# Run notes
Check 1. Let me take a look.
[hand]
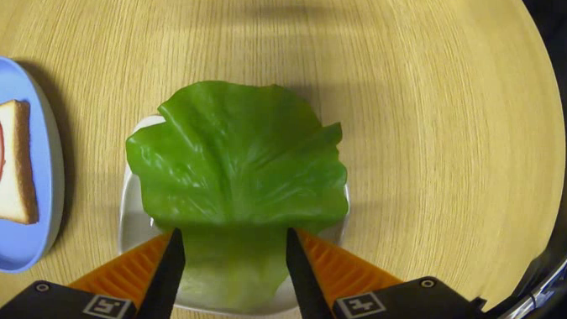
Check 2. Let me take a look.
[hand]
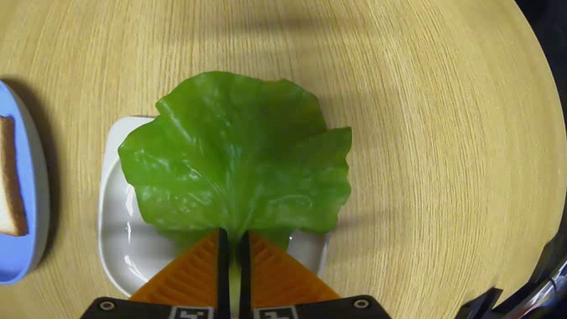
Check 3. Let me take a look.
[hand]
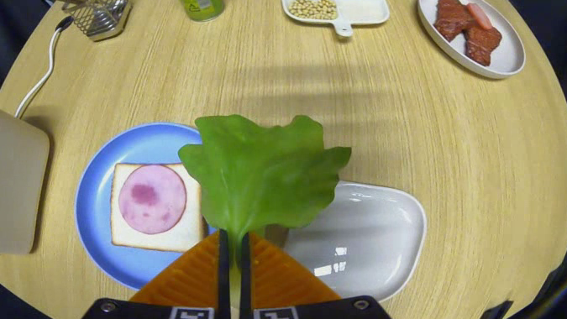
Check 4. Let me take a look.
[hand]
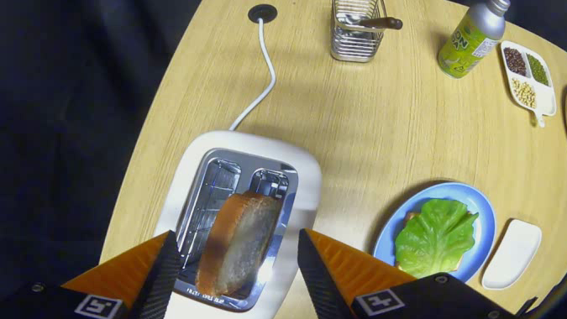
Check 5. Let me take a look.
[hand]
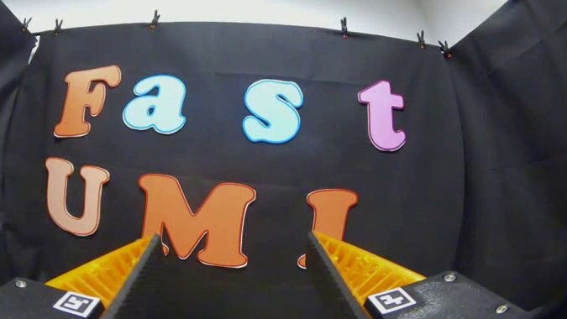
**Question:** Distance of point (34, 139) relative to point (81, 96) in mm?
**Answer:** 305 millimeters

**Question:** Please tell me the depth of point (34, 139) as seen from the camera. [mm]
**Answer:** 749 millimeters

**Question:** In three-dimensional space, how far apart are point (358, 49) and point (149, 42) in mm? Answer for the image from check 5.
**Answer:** 792 millimeters

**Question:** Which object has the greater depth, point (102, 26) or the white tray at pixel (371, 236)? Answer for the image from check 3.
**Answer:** point (102, 26)

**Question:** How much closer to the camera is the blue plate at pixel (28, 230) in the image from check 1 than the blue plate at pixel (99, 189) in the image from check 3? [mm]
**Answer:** 128 millimeters

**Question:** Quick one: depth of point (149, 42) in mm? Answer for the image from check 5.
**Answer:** 846 millimeters

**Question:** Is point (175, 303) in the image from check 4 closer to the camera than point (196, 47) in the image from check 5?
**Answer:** yes

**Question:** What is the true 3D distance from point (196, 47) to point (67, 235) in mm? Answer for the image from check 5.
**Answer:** 925 millimeters

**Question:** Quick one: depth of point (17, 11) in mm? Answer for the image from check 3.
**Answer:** 444 millimeters

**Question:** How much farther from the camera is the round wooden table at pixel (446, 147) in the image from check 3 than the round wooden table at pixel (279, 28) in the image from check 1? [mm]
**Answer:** 101 millimeters

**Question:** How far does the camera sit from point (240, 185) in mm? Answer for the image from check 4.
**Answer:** 226 millimeters

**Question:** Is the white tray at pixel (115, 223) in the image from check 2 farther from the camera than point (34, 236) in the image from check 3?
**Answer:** no

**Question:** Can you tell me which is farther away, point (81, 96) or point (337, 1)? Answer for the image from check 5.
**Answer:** point (337, 1)

